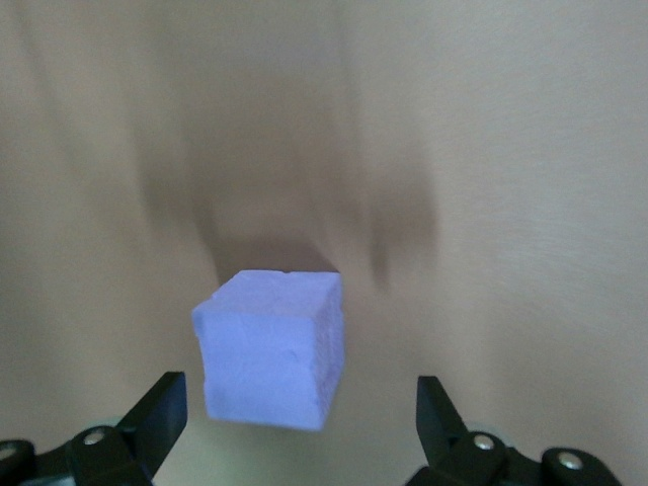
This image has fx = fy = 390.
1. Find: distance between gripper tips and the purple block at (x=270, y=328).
~31 mm
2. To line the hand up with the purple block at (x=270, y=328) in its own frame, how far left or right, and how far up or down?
left 15 mm, up 26 mm
